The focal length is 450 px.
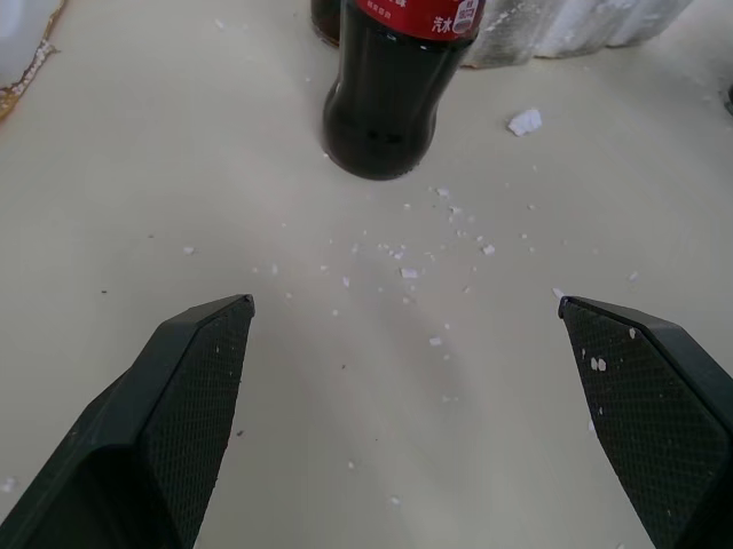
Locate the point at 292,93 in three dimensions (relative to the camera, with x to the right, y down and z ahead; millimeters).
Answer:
(-40, -100, 243)

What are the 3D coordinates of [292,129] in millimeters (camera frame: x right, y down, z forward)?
(-38, -75, 229)

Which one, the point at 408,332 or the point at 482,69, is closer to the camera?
the point at 408,332

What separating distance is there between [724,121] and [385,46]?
0.316 m

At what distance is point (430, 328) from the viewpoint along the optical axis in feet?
0.619

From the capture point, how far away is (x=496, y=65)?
304mm

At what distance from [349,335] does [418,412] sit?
39 mm

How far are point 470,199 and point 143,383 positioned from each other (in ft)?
0.647

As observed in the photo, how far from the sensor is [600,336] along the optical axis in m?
0.088

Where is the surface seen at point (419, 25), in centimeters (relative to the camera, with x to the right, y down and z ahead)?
(1.9, -9.0, 15.9)

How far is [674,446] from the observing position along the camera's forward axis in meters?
0.066

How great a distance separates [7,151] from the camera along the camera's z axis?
18.7 cm

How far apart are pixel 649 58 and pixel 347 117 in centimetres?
30.4

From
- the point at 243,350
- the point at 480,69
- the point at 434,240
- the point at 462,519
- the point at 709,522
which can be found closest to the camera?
the point at 709,522

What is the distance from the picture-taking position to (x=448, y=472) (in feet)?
0.525

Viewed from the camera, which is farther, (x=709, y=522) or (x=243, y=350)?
(x=243, y=350)

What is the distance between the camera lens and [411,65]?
6.85 inches

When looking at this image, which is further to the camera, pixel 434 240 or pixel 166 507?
pixel 434 240

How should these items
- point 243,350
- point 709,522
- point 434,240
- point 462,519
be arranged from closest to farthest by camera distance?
1. point 709,522
2. point 243,350
3. point 462,519
4. point 434,240

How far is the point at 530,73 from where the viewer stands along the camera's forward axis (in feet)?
1.013

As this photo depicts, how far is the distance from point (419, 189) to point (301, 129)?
0.068 meters

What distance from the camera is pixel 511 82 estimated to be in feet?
0.972

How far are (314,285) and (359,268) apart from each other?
0.86 inches
